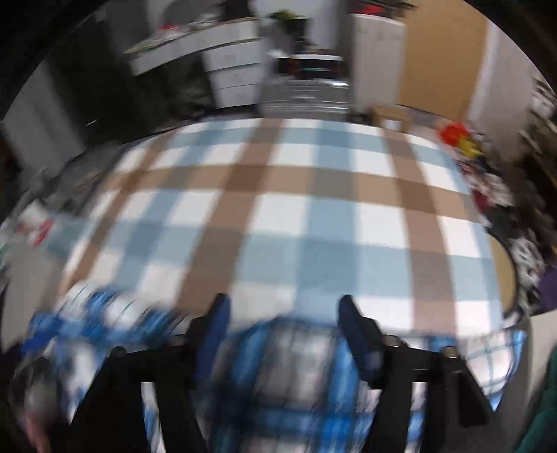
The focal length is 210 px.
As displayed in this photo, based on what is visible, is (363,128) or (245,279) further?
(363,128)

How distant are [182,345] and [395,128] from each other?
4.235 feet

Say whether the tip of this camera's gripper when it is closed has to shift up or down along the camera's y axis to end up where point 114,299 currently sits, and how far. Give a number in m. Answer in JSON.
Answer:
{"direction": "down", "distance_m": 0.037}

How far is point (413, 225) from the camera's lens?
0.22 metres

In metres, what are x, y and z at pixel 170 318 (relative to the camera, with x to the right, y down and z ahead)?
(-0.116, 0.079, 0.186)

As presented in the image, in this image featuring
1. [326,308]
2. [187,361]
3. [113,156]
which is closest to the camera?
[187,361]

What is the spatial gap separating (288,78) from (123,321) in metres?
1.18

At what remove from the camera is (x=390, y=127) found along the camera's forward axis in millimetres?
955

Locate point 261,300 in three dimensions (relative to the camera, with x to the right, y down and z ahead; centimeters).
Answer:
(-2.1, 5.6, 19.3)

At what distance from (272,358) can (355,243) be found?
0.14 m

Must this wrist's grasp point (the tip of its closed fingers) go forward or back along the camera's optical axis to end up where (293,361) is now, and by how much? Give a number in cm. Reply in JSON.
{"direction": "forward", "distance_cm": 3.0}

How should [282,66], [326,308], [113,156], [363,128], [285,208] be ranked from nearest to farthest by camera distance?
[326,308] → [285,208] → [363,128] → [282,66] → [113,156]

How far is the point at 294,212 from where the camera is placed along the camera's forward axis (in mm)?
245

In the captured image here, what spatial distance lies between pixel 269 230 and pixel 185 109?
67.06 inches

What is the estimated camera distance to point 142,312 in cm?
19.2

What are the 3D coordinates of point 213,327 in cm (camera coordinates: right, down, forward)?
(-3.2, 3.9, 8.8)

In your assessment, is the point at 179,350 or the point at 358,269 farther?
the point at 358,269

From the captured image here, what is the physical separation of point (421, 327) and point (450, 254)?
0.324 feet

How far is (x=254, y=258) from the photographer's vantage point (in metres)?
0.22

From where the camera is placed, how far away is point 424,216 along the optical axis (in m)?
0.23

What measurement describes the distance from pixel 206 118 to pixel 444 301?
1697 millimetres

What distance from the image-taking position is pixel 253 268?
21.2 cm

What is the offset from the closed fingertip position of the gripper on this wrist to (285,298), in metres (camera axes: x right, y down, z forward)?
(0.001, 0.016, 0.064)

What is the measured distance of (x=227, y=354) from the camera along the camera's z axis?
6.69 inches

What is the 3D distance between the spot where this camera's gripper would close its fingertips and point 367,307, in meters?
0.09

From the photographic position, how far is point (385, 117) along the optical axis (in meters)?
0.95

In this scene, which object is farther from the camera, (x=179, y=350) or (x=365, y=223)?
(x=365, y=223)
